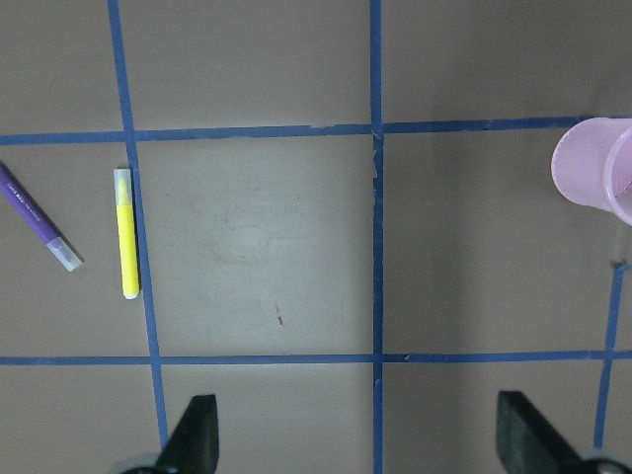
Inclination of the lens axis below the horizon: 77 degrees
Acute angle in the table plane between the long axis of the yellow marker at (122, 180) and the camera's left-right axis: 90 degrees
